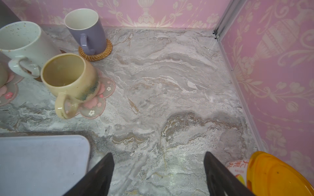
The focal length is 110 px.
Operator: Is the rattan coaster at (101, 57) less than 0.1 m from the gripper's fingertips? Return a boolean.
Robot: false
